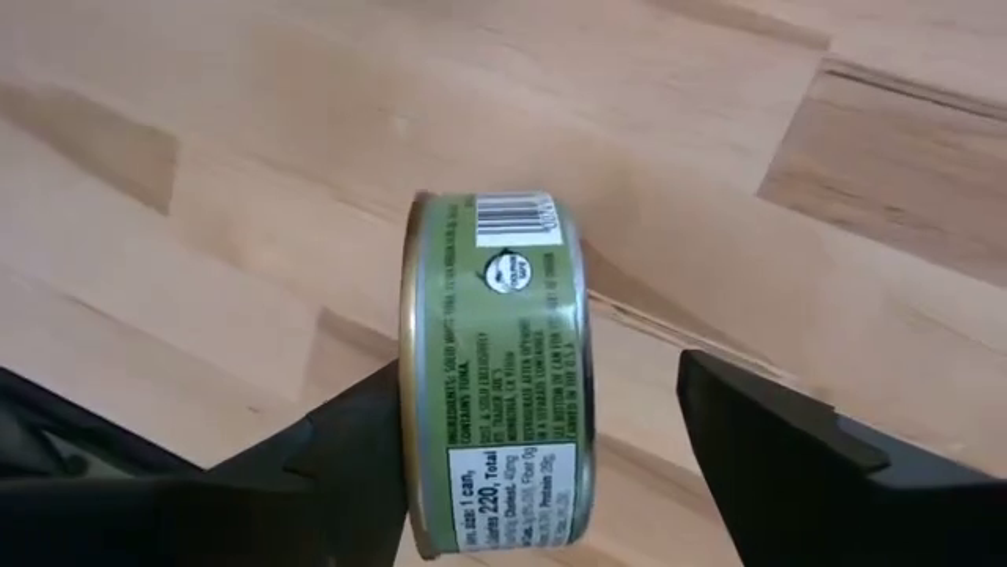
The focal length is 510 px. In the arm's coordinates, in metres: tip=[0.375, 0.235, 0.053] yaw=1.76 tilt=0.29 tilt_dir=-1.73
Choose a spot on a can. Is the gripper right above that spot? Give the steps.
Can: pixel (494, 329)
Where the gripper would land: (561, 373)
Offset right in the image: about -0.007 m
Offset up in the image: about 0.017 m
Image right, in the arm's axes = (cos(yaw), sin(yaw)) = (cos(1.76), sin(1.76)) = (-0.188, 0.982)
Image up, in the arm's axes = (-sin(yaw), cos(yaw)) = (-0.982, -0.188)
Move = offset right * image right + offset up * image up = -0.007 * (-0.188, 0.982) + 0.017 * (-0.982, -0.188) = (-0.015, -0.010) m
New position = tip + move = (0.375, 0.235) + (-0.015, -0.010) = (0.360, 0.225) m
Distance to move = sqrt((-0.015)^2 + (-0.010)^2) = 0.018 m
Lined up (within 0.02 m)? 0.018 < 0.02, so yes
